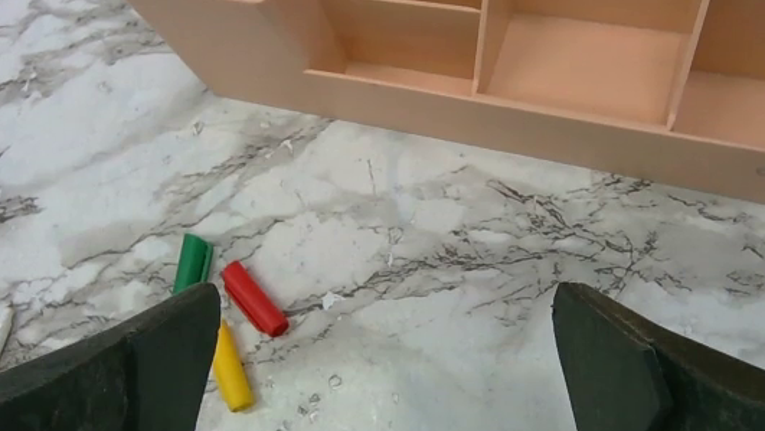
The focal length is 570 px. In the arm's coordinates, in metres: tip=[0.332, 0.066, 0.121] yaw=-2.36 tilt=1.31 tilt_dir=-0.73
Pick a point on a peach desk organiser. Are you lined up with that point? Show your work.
Peach desk organiser: at (670, 45)
Going straight down, the gripper lands at: (448, 365)
Error right in the picture ≈ 0.109 m
Error up in the picture ≈ 0.127 m
Picture right, in the arm's axes = (cos(yaw), sin(yaw)) = (cos(-2.36), sin(-2.36)) = (-0.710, -0.704)
Picture up, in the arm's axes = (-sin(yaw), cos(yaw)) = (0.704, -0.710)
Move = error right * picture right + error up * picture up = 0.109 * (-0.710, -0.704) + 0.127 * (0.704, -0.710) = (0.012, -0.167) m
New position = tip + move = (0.332, 0.066) + (0.012, -0.167) = (0.344, -0.101) m
Distance to move = sqrt(0.012^2 + (-0.167)^2) = 0.167 m
Lined up (within 0.02 m)? 0.167 >= 0.02, so no
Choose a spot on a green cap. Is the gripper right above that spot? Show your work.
Green cap: at (193, 268)
Going straight down, the gripper lands at: (448, 365)
Error right in the picture ≈ -0.122 m
Error up in the picture ≈ 0.050 m
Picture right, in the arm's axes = (cos(yaw), sin(yaw)) = (cos(-2.36), sin(-2.36)) = (-0.710, -0.704)
Picture up, in the arm's axes = (-sin(yaw), cos(yaw)) = (0.704, -0.710)
Move = error right * picture right + error up * picture up = -0.122 * (-0.710, -0.704) + 0.050 * (0.704, -0.710) = (0.122, 0.050) m
New position = tip + move = (0.332, 0.066) + (0.122, 0.050) = (0.454, 0.116) m
Distance to move = sqrt(0.122^2 + 0.050^2) = 0.132 m
Lined up (within 0.02 m)? 0.132 >= 0.02, so no
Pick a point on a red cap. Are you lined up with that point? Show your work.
Red cap: at (247, 294)
Going straight down, the gripper lands at: (448, 365)
Error right in the picture ≈ -0.091 m
Error up in the picture ≈ 0.035 m
Picture right, in the arm's axes = (cos(yaw), sin(yaw)) = (cos(-2.36), sin(-2.36)) = (-0.710, -0.704)
Picture up, in the arm's axes = (-sin(yaw), cos(yaw)) = (0.704, -0.710)
Move = error right * picture right + error up * picture up = -0.091 * (-0.710, -0.704) + 0.035 * (0.704, -0.710) = (0.089, 0.039) m
New position = tip + move = (0.332, 0.066) + (0.089, 0.039) = (0.421, 0.105) m
Distance to move = sqrt(0.089^2 + 0.039^2) = 0.097 m
Lined up (within 0.02 m)? 0.097 >= 0.02, so no
